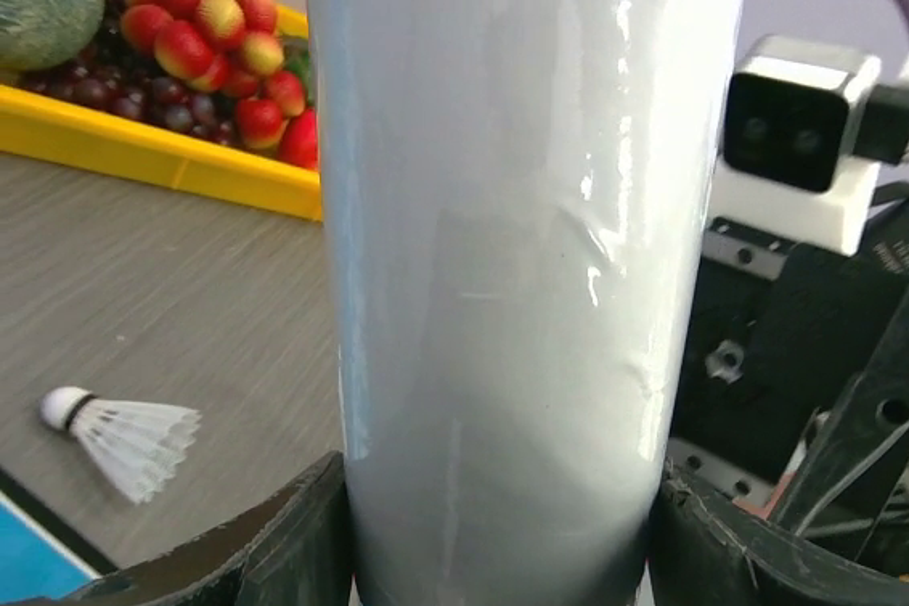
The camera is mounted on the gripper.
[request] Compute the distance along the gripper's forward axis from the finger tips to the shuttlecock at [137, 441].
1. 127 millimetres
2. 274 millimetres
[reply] 1
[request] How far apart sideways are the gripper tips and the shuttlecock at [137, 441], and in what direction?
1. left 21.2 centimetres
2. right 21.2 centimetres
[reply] 1
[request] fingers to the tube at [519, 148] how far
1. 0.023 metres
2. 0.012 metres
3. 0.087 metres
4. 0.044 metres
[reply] 3
